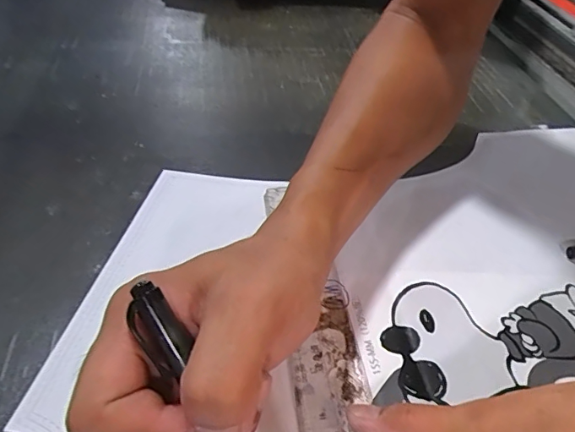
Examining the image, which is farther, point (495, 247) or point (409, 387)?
point (495, 247)

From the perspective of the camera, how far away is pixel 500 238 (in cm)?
34.4

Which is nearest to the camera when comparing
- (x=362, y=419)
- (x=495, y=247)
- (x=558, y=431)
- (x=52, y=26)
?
(x=558, y=431)

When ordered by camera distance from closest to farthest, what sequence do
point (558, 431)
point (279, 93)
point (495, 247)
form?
1. point (558, 431)
2. point (495, 247)
3. point (279, 93)

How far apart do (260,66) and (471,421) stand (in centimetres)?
40.8

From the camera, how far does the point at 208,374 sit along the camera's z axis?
6.39 inches

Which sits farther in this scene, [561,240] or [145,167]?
[145,167]

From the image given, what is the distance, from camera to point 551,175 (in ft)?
1.316

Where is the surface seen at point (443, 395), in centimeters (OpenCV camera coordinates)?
(8.4, 9.6, 25.2)

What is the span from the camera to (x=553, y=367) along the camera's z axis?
26.4 centimetres

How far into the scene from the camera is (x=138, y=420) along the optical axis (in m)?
0.169

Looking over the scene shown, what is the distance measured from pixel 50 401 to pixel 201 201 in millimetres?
163

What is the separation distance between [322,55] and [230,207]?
0.878 ft

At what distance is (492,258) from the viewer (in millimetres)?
325

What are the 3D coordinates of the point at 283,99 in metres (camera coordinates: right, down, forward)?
(-0.003, -0.114, 0.468)

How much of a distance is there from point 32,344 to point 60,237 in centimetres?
8.0

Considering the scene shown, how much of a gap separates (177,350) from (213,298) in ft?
0.073

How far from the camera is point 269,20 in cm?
60.1

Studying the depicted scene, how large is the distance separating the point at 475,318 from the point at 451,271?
0.037 metres

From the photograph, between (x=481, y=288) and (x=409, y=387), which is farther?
(x=481, y=288)

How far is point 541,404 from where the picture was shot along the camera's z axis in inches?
8.00

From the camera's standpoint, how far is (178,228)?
34.0cm

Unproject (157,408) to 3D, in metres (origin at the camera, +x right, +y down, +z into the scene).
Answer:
(-0.046, 0.068, 0.173)
